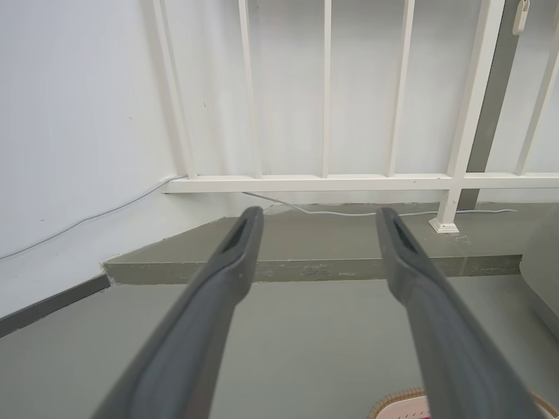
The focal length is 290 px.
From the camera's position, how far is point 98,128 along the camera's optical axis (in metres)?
0.663

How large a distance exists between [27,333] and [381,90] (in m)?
1.154

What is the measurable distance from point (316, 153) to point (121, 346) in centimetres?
76.7

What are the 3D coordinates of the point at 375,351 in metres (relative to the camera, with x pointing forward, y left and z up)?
(0.588, -0.203, -0.301)

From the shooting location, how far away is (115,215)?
76.1 centimetres

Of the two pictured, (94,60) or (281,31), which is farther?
(281,31)

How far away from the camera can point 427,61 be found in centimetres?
83.6

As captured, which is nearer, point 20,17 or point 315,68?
point 20,17

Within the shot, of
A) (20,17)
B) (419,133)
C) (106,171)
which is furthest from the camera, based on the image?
(419,133)

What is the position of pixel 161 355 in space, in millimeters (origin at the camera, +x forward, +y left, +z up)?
(62, 24, -30)

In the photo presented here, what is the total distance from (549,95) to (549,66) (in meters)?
0.071

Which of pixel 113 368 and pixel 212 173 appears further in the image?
pixel 212 173

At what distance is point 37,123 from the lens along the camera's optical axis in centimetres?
59.2

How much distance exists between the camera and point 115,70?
63.9 centimetres

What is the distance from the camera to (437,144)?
0.957 metres

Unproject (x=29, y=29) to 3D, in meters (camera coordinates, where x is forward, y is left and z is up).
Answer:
(0.527, 0.459, 0.330)

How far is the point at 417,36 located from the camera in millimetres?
802

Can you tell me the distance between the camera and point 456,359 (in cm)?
5.6

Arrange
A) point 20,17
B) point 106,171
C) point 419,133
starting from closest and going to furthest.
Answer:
point 20,17 → point 106,171 → point 419,133

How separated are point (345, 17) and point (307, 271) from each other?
74.2 cm

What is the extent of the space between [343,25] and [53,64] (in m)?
0.722

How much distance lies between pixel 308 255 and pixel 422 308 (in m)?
0.710

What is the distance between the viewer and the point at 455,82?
0.862 metres
